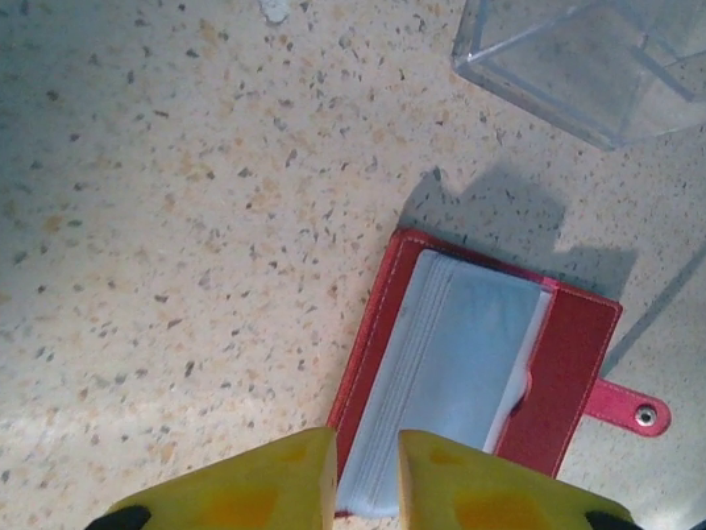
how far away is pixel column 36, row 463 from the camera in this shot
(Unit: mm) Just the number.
121
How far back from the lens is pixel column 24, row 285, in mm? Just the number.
109
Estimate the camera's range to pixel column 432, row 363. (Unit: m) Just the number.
0.175
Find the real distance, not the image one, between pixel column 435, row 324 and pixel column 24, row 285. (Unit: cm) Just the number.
11.7
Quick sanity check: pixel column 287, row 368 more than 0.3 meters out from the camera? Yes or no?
No.
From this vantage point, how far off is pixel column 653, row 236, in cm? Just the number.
27.5
